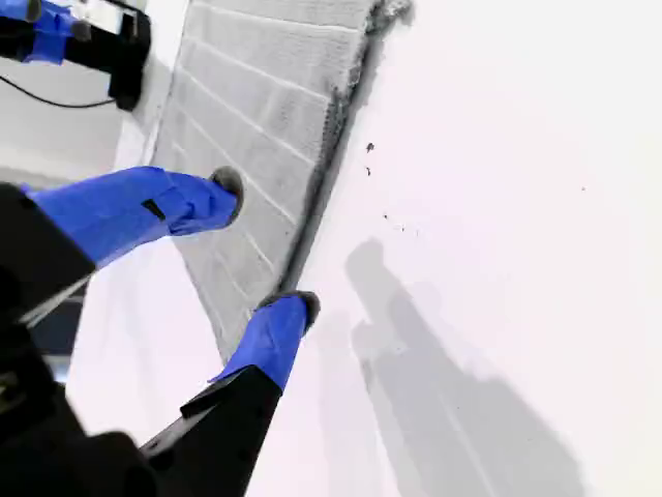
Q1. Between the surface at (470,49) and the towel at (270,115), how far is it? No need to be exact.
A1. They're about 129 mm apart.

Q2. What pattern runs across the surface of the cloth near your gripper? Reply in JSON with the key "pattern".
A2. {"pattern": "parallel lines"}

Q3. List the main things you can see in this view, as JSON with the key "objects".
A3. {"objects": ["grey cloth", "white tabletop", "black gripper with blue-wrapped fingers", "another black and blue device at the top left", "shadow of a gripper", "small dark specks"]}

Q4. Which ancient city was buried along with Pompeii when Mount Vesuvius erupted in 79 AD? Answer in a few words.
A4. Herculaneum

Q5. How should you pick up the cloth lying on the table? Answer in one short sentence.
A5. Pinch the cloth near its edge with your fingertips and lift it slowly.

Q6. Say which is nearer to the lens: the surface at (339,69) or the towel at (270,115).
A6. The nearer one is the surface at (339,69).

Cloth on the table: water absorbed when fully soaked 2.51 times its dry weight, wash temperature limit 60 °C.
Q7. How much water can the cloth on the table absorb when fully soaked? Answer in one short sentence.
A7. It can absorb 2.51 times its dry weight in water.

